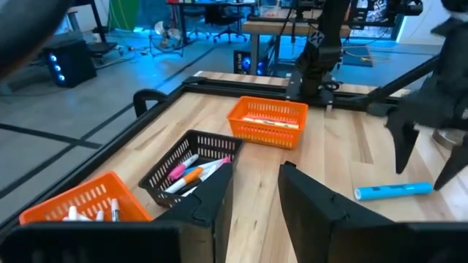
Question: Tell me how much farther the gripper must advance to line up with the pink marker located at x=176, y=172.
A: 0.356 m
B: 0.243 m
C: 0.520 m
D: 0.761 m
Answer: B

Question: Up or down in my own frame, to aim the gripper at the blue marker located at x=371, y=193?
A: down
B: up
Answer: A

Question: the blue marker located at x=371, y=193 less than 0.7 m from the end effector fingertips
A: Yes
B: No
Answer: A

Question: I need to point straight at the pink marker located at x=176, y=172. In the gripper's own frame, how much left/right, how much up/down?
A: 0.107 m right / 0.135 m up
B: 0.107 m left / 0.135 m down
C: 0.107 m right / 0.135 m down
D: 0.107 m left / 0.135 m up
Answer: B

